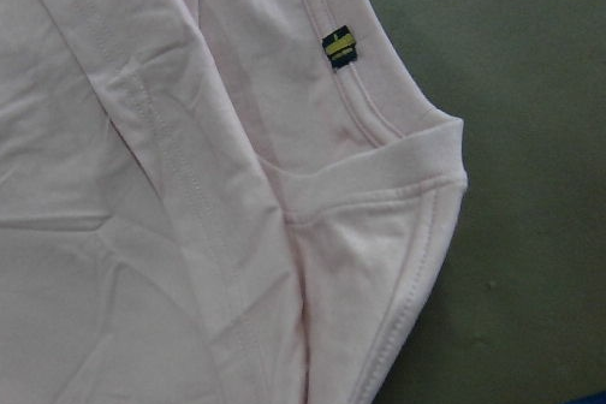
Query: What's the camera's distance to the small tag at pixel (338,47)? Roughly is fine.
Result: 23cm
